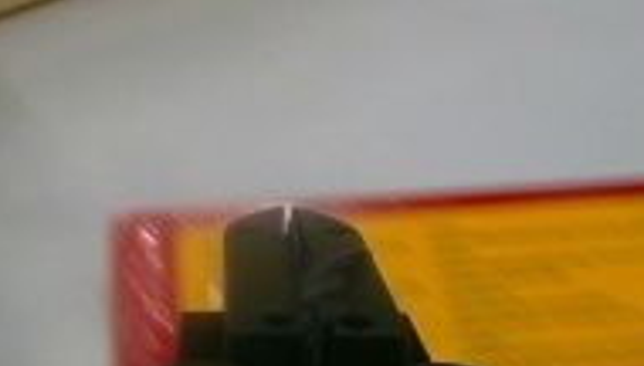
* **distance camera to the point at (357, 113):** 267 millimetres
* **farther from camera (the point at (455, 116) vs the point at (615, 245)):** the point at (455, 116)
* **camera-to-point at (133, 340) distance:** 127 millimetres
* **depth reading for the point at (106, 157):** 239 millimetres
